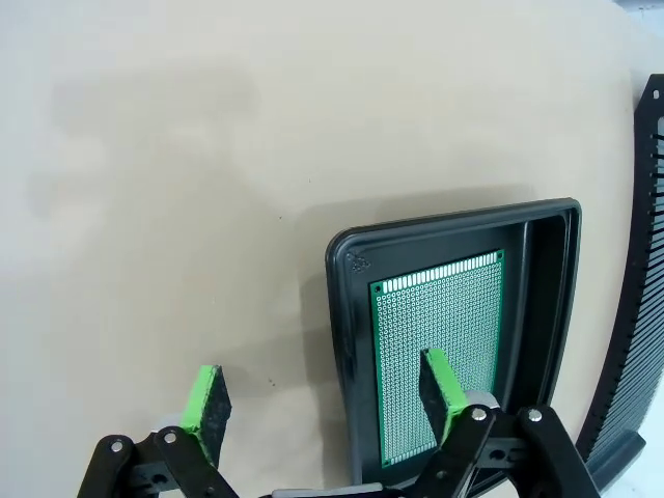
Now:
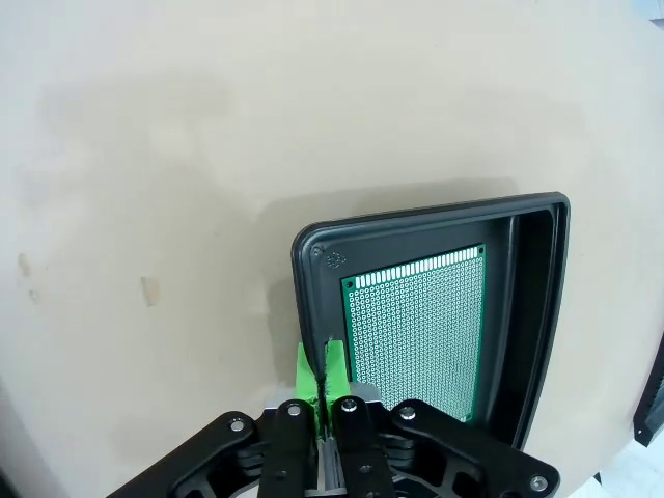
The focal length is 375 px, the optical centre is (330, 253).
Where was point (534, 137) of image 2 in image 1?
[166, 190]
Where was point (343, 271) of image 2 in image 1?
moved
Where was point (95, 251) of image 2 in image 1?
out of view
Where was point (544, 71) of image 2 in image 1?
[191, 71]
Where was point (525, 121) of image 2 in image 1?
[141, 170]
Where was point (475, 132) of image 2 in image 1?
[47, 209]
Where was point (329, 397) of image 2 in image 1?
on the gripper
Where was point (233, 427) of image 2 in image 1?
on the gripper
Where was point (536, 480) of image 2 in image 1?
on the gripper
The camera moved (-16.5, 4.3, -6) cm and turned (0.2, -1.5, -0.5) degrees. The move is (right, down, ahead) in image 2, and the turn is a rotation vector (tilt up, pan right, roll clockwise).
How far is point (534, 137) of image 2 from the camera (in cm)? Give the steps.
In image 1: (166, 190)
Lens distortion: too large to triangulate
Depth by eye ≈ 17.9 cm
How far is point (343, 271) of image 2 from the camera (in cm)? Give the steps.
In image 1: it moved, so can't triangulate
Depth by eye ≈ 14.2 cm
